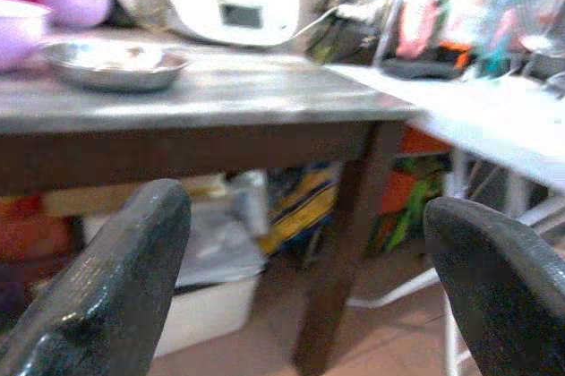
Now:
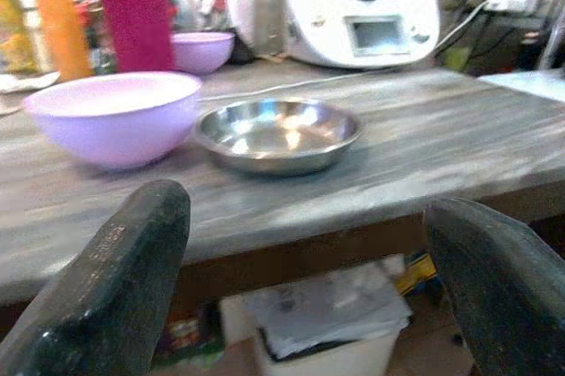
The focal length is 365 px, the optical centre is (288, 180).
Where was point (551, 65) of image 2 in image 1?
[378, 64]
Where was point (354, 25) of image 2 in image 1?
[225, 7]
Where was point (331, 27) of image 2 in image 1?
[203, 4]
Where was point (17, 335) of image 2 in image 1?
on the gripper
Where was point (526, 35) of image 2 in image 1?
[363, 40]
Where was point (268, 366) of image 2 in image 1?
hidden
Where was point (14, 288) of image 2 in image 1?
out of view
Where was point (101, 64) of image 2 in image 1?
out of view
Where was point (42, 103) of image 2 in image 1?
out of view
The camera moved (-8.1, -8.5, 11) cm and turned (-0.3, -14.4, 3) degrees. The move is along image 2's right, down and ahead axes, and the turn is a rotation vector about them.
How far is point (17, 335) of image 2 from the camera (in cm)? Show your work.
In image 1: it moves with the camera, so can't triangulate
Estimated depth ~ 5.2 cm
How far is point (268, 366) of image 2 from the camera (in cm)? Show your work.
In image 1: hidden, so can't triangulate
Estimated depth ~ 73.8 cm
